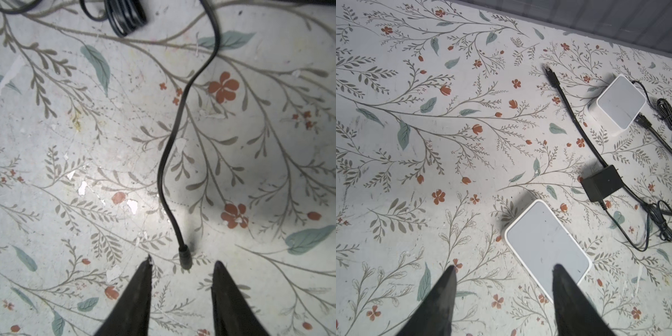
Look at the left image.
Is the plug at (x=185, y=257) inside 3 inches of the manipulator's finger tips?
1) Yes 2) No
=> 1
